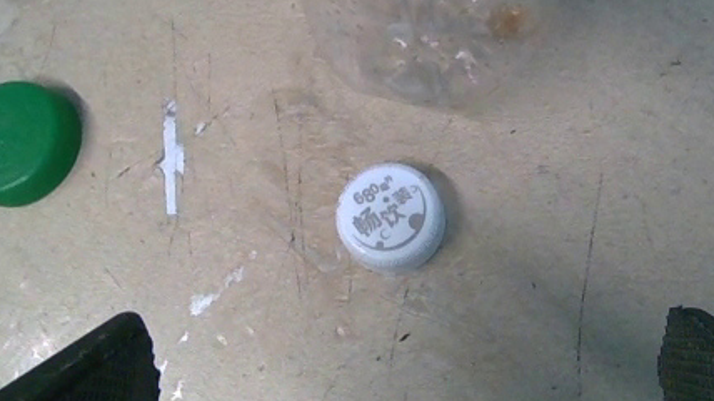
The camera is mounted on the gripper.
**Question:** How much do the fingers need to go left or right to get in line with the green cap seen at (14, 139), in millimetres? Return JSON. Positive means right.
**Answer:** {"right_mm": -124}

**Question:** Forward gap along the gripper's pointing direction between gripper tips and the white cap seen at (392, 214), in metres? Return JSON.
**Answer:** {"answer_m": 0.077}

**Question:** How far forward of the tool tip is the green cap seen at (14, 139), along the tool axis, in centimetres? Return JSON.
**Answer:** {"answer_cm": 10.7}

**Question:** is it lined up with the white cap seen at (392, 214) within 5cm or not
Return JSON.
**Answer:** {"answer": true}

